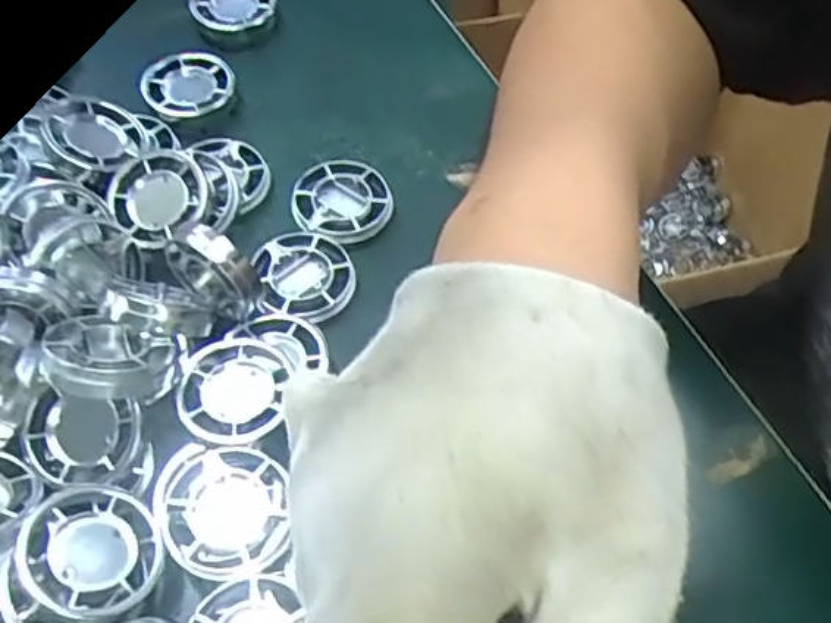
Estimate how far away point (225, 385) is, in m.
0.263
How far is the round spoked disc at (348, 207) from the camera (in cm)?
32.6
